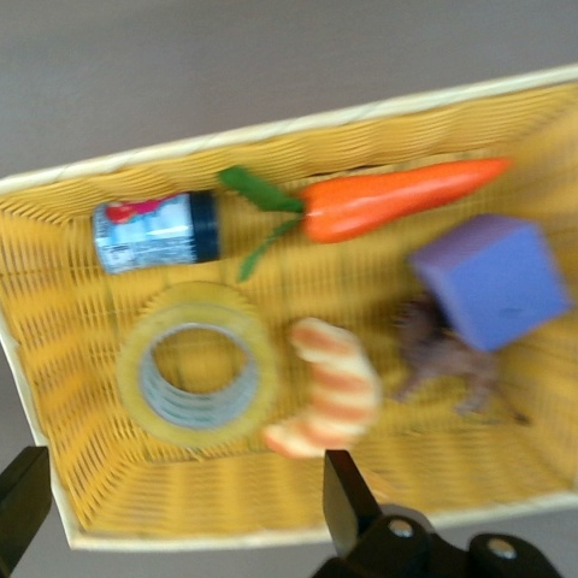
| the yellow basket at [131, 490] L/R | left |
| the tape at [188, 420] lateral side | left |
| offset from gripper axis to the bottle at [172, 229] (centimetres; use signs: + is left and up) | (1.8, 8.3) |
| fingertips to the bottle at [172, 229] along approach axis (centimetres) | 13.6 |
